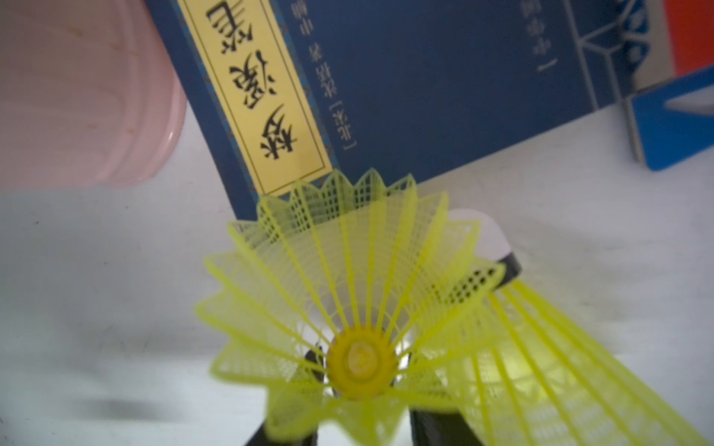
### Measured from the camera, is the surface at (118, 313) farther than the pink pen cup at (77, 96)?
Yes

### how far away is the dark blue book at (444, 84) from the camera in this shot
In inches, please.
3.0 in

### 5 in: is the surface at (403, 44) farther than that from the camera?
No

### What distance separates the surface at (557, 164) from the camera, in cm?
8.2 cm

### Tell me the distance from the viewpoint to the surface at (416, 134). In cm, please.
8.1 cm

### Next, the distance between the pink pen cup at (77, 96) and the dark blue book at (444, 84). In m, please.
0.108 m

